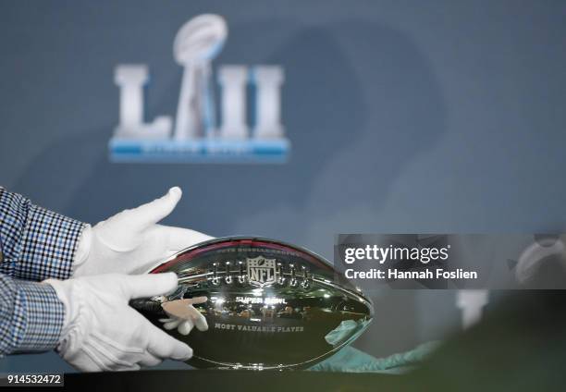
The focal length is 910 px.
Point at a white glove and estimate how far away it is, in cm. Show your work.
Position in the image: (114, 323)
Edge pixels: (45, 282), (191, 350)
Span in the image = √((191 - 45)² + (350 - 282)²) = 161 px
Actual span ≈ 17.1 cm
Distance from the camera = focal length × actual span / span in the image = 910 × 17.1 / 161 = 96.7 cm
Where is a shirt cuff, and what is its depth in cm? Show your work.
Position in the image: (48, 245)
Edge pixels: (37, 280), (58, 214)
Span in the image = √((58 - 37)² + (280 - 214)²) = 69 px
Actual span ≈ 8.8 cm
Distance from the camera = focal length × actual span / span in the image = 910 × 8.8 / 69 = 116.1 cm
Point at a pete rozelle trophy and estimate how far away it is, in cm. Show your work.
Position in the image: (261, 305)
Edge pixels: (135, 300), (370, 320)
Span in the image = √((370 - 135)² + (320 - 300)²) = 236 px
Actual span ≈ 25.5 cm
Distance from the camera = focal length × actual span / span in the image = 910 × 25.5 / 236 = 98.3 cm
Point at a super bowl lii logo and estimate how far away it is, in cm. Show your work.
Position in the image: (202, 106)
Edge pixels: (120, 114), (279, 101)
Span in the image = √((279 - 120)² + (114 - 101)²) = 160 px
Actual span ≈ 40.6 cm
Distance from the camera = focal length × actual span / span in the image = 910 × 40.6 / 160 = 230.9 cm
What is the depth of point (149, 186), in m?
2.30
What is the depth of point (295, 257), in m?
1.02
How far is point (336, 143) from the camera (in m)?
2.34
